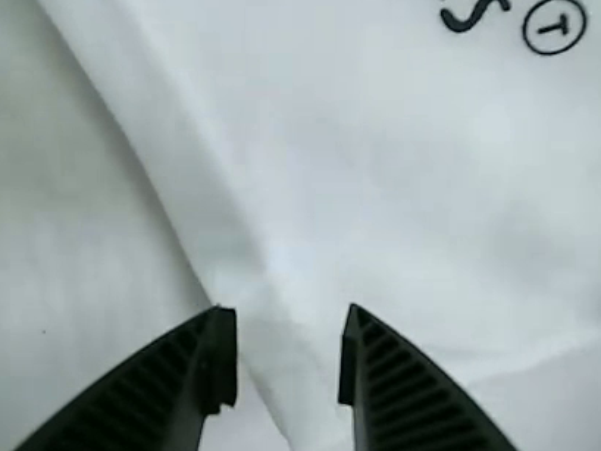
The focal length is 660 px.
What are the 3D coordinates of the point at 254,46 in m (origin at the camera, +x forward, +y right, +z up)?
(0.148, -0.010, 0.040)

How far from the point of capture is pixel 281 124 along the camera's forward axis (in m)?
0.15

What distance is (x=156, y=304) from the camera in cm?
16.8

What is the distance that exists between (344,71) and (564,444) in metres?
0.12

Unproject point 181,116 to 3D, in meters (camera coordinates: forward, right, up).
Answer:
(0.145, -0.026, 0.024)

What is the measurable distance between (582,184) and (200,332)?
0.10 m

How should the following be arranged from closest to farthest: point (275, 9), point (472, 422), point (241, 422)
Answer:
point (472, 422) → point (275, 9) → point (241, 422)

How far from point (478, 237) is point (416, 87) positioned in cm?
3.9

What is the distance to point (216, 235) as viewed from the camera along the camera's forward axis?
0.15 m

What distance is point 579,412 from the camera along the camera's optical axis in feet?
0.61

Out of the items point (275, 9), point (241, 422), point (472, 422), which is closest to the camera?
point (472, 422)

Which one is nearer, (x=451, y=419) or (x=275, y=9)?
(x=451, y=419)

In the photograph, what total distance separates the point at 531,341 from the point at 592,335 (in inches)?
0.62

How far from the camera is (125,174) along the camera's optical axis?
154 mm

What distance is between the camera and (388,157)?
6.05 inches

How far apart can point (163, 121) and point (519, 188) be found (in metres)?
0.08

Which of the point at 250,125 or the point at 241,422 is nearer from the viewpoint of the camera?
the point at 250,125

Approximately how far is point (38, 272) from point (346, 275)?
0.251ft

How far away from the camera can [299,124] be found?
0.15 metres

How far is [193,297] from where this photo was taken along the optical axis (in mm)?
167

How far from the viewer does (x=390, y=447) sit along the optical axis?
94mm

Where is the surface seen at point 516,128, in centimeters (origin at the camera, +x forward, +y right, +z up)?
(15.4, 4.9, 2.2)

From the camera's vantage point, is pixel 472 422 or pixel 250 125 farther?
pixel 250 125
